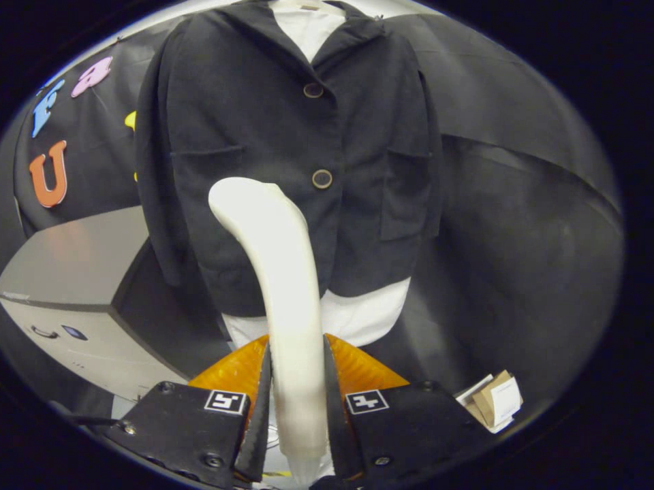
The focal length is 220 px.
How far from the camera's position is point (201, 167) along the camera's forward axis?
0.565 feet

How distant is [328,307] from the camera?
31.5 centimetres

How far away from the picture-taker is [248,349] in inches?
4.34

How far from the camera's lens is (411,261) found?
338 millimetres

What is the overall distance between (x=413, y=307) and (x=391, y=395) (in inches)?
33.55

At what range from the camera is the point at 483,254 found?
495mm

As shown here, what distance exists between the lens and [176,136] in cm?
15.3

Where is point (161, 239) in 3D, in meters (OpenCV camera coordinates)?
(-0.200, -0.008, 0.211)

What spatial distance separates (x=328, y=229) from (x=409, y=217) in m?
0.13

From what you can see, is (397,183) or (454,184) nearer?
(397,183)

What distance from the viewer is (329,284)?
0.30 m

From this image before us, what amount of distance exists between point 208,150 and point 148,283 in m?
0.20

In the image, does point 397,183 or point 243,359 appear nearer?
point 243,359

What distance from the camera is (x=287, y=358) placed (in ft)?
0.33

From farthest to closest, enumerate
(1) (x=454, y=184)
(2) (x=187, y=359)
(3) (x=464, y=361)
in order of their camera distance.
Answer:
(3) (x=464, y=361) → (1) (x=454, y=184) → (2) (x=187, y=359)

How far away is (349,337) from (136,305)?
345mm

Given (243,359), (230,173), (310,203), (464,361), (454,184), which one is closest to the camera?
(243,359)

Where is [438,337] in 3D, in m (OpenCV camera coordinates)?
(0.459, 0.415, 0.721)

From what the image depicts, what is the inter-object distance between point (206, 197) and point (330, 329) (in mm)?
291

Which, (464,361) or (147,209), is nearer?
(147,209)

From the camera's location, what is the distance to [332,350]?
0.375ft

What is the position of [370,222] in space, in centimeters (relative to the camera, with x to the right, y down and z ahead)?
(5.8, -3.3, 28.4)
